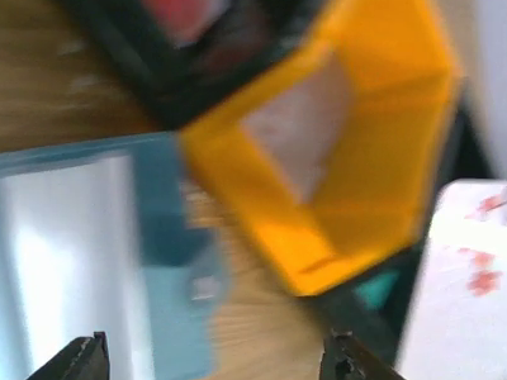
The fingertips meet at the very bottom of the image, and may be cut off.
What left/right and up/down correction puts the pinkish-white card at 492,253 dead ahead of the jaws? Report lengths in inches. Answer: right by 2.0 in, then up by 0.9 in
